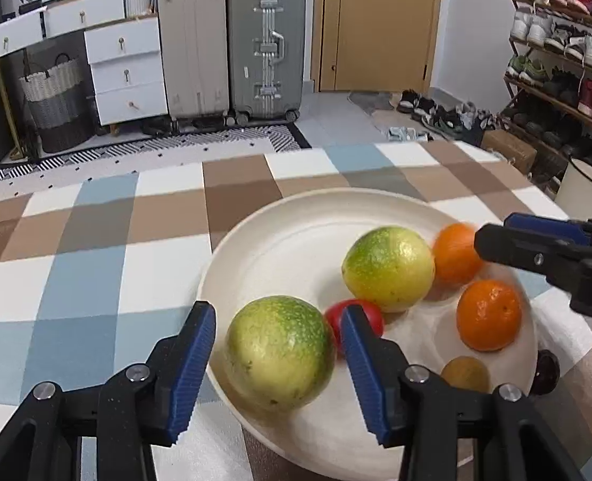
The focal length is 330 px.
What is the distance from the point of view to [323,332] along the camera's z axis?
0.387 ft

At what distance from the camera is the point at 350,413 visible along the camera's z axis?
0.144m

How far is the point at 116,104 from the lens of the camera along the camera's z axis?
1282 millimetres

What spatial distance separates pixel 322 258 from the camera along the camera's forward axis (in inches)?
8.58

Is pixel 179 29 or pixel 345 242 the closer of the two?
pixel 345 242

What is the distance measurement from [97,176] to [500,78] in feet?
7.557

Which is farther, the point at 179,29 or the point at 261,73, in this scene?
the point at 261,73

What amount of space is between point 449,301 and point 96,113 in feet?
5.681

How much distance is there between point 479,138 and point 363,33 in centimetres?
109.2

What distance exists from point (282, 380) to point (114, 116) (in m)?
1.621

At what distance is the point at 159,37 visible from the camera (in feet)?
3.745

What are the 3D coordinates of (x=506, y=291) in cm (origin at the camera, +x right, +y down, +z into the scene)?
(11.9, 3.0, 15.7)

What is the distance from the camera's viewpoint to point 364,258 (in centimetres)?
16.7

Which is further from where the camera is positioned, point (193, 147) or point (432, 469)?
point (193, 147)

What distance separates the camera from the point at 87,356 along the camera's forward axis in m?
0.155

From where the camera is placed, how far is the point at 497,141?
124.9 centimetres

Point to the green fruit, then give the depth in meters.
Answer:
(280, 360), 0.103 meters

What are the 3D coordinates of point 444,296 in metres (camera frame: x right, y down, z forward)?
(0.098, 0.038, 0.199)
